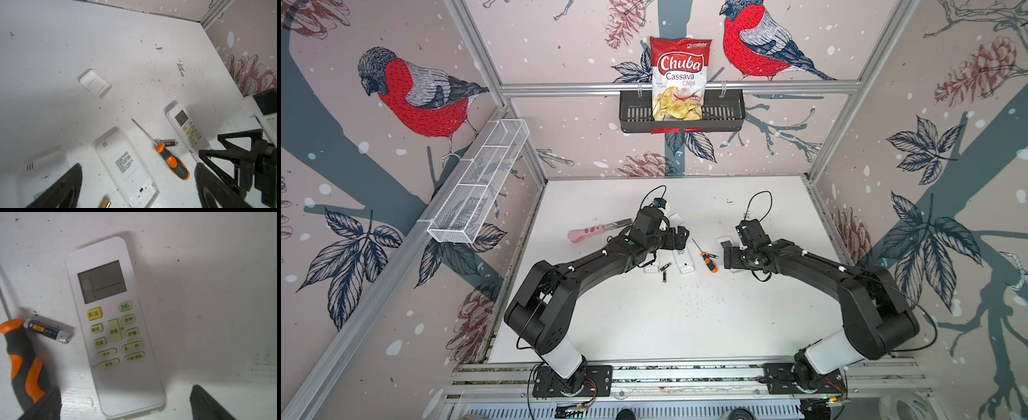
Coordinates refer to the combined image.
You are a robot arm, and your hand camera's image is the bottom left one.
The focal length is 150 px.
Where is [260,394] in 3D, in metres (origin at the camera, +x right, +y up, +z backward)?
(0.103, -0.061, -0.135)

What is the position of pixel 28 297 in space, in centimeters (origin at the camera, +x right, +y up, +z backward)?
(-10.6, 1.7, -13.2)

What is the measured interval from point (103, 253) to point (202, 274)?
87 millimetres

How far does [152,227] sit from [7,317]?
0.159 meters

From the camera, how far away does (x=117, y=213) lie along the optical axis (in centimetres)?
13.0

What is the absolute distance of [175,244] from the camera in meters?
0.131

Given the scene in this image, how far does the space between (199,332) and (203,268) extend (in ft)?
0.173

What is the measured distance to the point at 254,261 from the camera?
13.1 cm

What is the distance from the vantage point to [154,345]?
0.133 metres

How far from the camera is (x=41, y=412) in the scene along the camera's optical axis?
71mm

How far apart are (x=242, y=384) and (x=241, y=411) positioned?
21 millimetres

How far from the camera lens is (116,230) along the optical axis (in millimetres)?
130

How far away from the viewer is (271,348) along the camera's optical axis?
0.438 ft

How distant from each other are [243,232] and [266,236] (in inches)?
0.72

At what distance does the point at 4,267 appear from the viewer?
5.13 inches

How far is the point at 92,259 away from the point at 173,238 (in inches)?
2.88

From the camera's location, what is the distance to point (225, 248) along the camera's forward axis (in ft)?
0.429

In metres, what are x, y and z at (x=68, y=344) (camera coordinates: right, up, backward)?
(-0.066, -0.025, -0.134)
